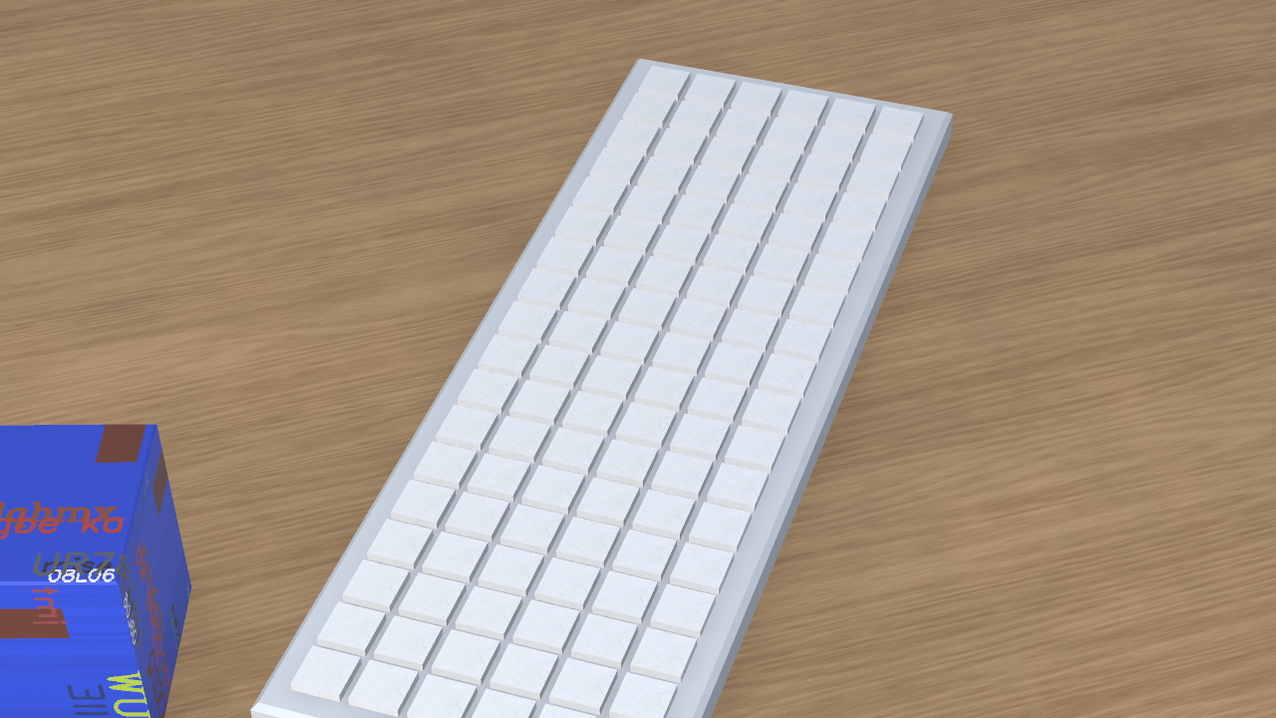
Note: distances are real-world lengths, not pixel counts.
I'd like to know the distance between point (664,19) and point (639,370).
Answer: 24 centimetres
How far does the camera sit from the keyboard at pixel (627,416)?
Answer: 82 centimetres
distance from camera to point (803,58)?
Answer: 100 centimetres
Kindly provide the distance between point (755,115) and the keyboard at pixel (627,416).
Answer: 18 centimetres
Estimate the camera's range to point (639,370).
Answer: 84 centimetres
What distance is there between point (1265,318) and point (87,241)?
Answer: 44 centimetres
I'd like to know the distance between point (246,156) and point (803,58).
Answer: 23 centimetres
